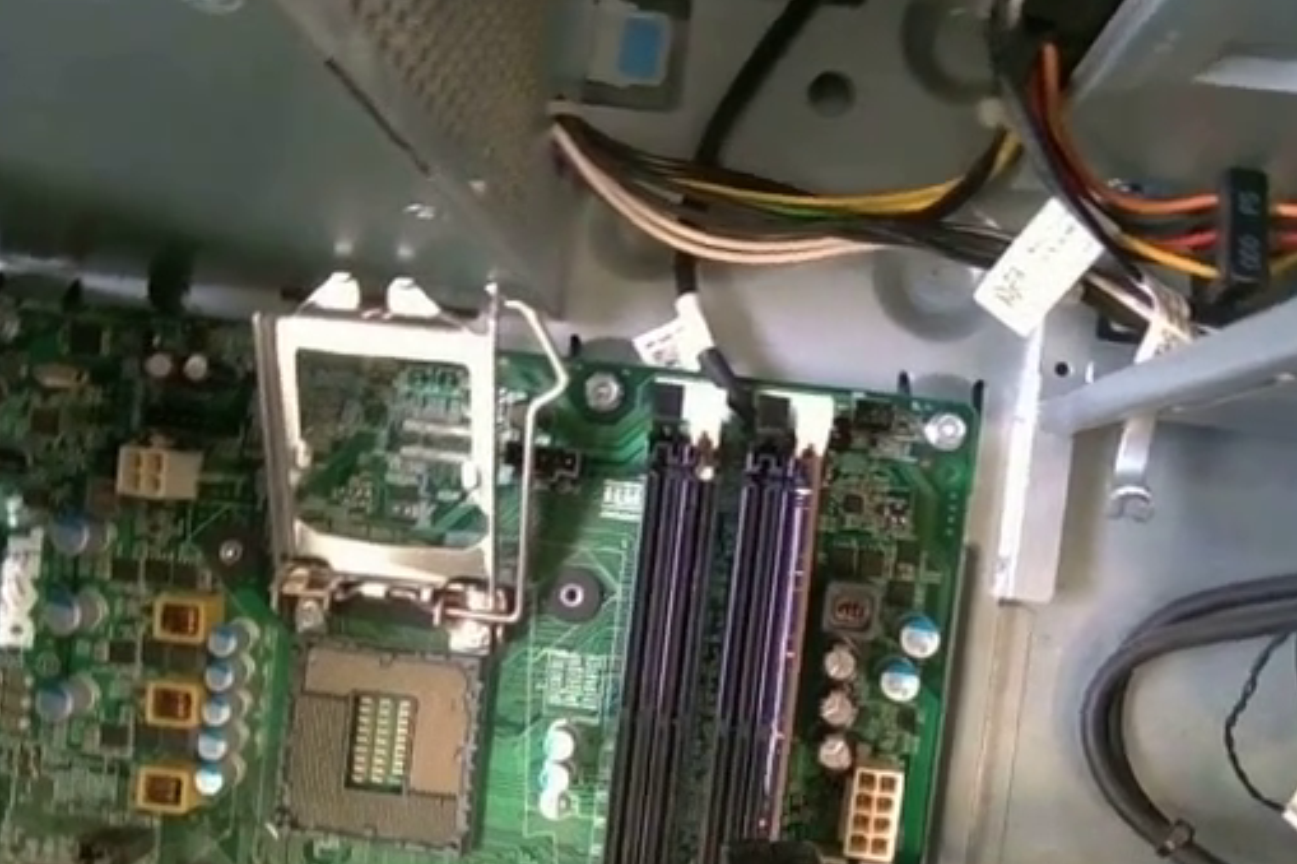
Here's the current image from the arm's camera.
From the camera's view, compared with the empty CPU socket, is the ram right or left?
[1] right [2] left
[1] right
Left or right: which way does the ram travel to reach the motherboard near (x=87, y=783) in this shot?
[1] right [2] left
[2] left
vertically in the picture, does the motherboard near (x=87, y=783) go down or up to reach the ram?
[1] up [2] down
[1] up
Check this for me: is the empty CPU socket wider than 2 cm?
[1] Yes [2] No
[1] Yes
